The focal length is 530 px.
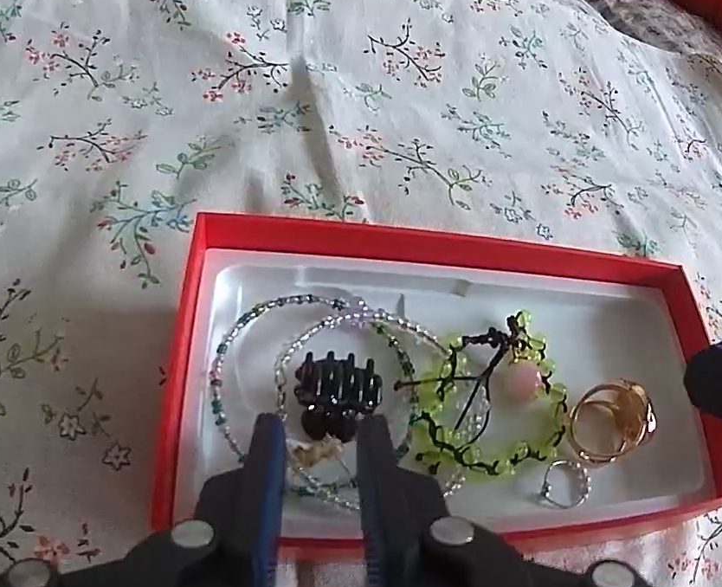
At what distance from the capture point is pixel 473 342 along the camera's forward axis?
6.39 inches

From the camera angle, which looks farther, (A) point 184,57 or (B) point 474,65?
(B) point 474,65

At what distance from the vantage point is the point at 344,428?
0.143 meters

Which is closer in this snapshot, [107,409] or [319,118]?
[107,409]

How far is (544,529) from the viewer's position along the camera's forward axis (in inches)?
4.62

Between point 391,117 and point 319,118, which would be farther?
point 391,117

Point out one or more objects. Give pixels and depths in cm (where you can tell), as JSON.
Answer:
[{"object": "silver ring", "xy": [563, 491]}, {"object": "red box", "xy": [173, 413], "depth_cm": 11.8}, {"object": "green bead bracelet", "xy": [493, 417]}, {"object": "small gold earring", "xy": [316, 454], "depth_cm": 13.8}]

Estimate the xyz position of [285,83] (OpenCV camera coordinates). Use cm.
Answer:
(-4.4, -12.7, 30.2)

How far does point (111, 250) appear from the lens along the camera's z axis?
0.192 meters

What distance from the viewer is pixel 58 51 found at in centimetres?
27.5

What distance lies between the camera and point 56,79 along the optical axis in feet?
0.884

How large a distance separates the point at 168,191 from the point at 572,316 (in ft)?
0.568

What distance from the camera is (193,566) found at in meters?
0.067

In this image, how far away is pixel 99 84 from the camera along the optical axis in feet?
0.902

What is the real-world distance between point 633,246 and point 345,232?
7.53 inches

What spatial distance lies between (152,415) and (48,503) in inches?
1.87

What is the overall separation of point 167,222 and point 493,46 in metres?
0.276

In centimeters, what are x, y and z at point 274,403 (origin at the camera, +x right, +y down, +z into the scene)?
(-2.4, 3.0, 14.4)
